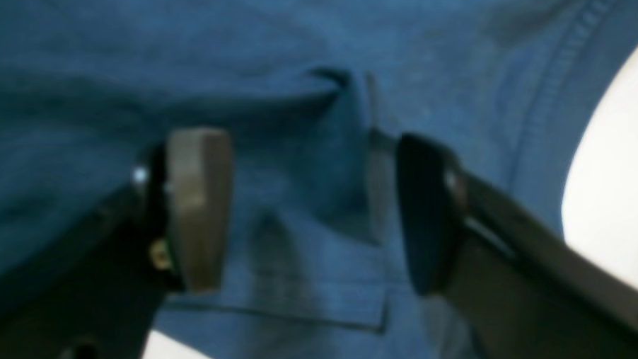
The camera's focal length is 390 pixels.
Quick check: how far is pixel 633,90 from pixel 112,49?
A: 22.7cm
B: 5.4cm
C: 2.6cm
D: 11.1cm
A

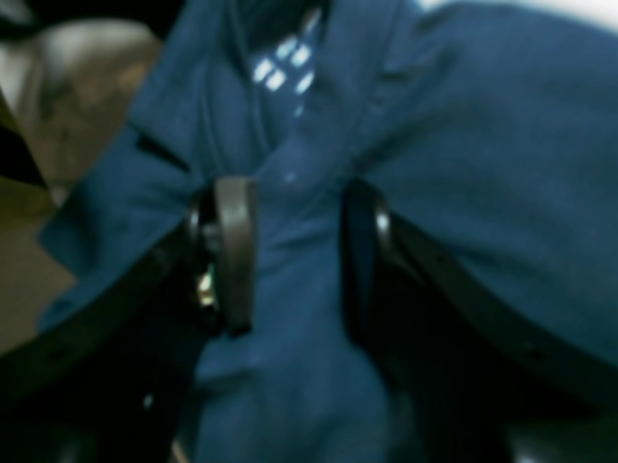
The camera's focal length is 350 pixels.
Quick check: how far is pixel 502,240 from pixel 565,134?
A: 4.1cm
B: 2.3cm
A

